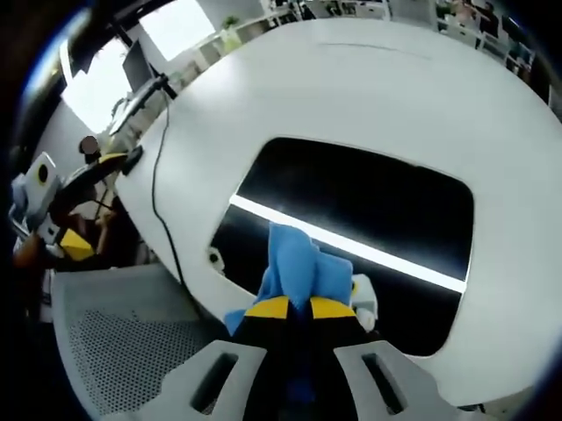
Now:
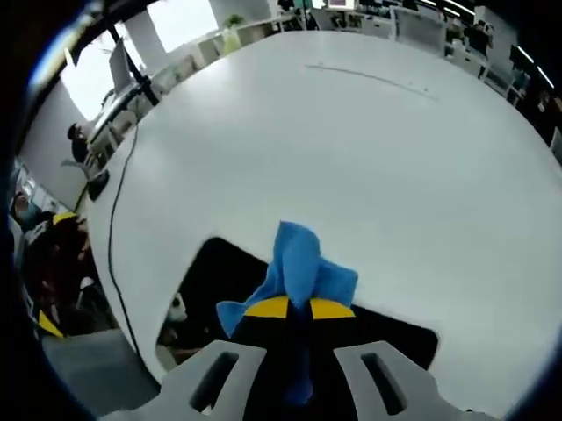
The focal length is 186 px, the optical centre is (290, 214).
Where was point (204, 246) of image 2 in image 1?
[265, 145]
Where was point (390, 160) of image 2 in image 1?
[393, 88]
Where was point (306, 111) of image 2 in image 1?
[326, 68]
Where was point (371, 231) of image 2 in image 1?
[390, 120]
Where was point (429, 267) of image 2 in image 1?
[441, 141]
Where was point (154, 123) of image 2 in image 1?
[186, 101]
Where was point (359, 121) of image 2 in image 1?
[366, 70]
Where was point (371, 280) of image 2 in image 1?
[401, 145]
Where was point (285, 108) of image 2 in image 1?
[309, 68]
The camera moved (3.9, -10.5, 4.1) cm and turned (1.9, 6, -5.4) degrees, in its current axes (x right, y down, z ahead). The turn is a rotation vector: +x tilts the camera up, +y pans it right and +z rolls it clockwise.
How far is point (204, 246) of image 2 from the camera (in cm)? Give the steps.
Same point in image 1: (265, 145)
Lens distortion: too large to triangulate
Depth by eye ≈ 15.9 cm
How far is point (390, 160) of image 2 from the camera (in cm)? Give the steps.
Same point in image 1: (393, 88)
Lens distortion: too large to triangulate
Depth by eye ≈ 17.1 cm
